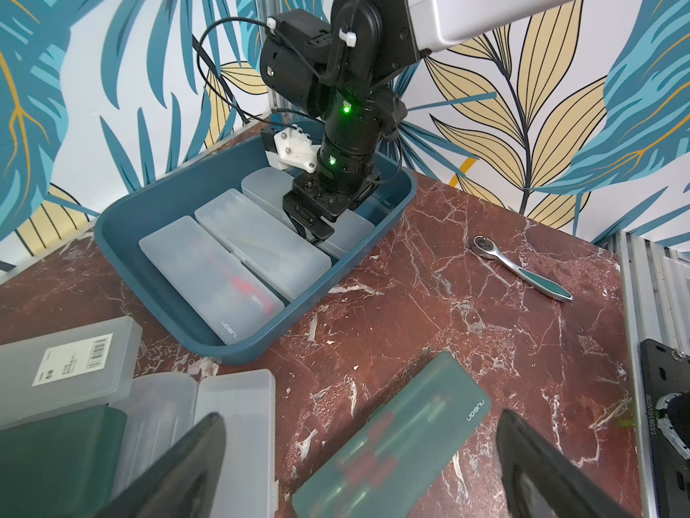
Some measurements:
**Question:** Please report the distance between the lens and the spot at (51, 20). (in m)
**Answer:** I'd estimate 0.347 m.

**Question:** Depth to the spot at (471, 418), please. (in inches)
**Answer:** 11.0 in.

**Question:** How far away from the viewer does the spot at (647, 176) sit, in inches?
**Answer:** Roughly 16.8 in.

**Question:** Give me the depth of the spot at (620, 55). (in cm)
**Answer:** Looks like 36.1 cm.

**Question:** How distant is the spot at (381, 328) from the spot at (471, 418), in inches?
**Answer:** The distance is about 5.1 in.

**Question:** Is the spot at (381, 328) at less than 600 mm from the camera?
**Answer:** Yes.

